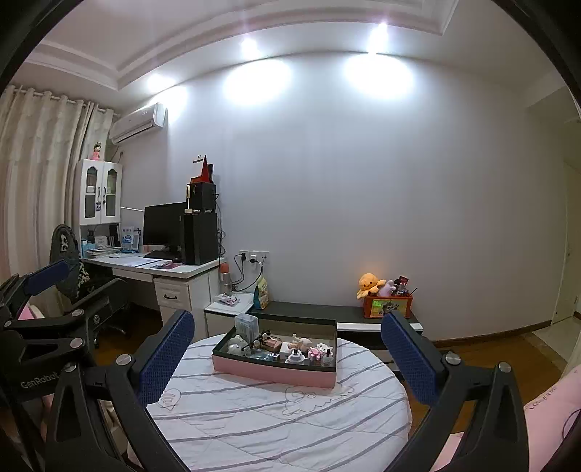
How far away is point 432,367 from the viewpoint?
0.066 meters

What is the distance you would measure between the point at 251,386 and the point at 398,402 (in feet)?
0.987

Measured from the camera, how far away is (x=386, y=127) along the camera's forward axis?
136.4 cm

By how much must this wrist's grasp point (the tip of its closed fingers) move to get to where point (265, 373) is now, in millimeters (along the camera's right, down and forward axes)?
(-43, 224, 288)

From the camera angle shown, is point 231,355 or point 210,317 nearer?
point 231,355

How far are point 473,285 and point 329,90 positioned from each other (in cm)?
193.9

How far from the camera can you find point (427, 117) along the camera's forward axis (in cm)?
126.9

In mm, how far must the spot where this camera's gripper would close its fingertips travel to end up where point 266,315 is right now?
544

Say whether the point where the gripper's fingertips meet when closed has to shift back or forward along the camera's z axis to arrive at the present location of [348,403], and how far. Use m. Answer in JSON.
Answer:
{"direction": "forward", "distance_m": 0.211}

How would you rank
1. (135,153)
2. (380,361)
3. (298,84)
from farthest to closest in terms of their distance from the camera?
(135,153), (298,84), (380,361)

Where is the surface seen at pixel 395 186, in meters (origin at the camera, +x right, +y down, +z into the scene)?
(0.778, -0.443, 1.405)

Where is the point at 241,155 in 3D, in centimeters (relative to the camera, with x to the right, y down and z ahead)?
(-34.9, -72.7, 162.0)

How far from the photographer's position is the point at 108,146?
6.079 ft

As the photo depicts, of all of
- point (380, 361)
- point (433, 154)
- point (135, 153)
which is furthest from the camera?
point (135, 153)

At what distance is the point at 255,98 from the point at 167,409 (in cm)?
198.4

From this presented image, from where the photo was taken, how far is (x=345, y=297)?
1.577 m

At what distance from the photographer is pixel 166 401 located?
1.023 ft

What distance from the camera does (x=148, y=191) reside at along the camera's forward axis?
1863mm

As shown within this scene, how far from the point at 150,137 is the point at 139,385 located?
2.511m

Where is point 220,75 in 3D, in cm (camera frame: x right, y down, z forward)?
(-61.5, -162.9, 157.5)

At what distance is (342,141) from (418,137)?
605 millimetres

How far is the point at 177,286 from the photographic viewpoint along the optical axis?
1.247m

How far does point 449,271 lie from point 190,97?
8.993 ft

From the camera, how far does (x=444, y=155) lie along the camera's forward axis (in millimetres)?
1284

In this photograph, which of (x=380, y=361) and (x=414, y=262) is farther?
(x=414, y=262)

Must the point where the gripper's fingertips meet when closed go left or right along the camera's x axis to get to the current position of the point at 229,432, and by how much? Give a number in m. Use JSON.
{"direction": "left", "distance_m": 0.095}

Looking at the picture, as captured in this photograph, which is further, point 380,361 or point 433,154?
point 433,154
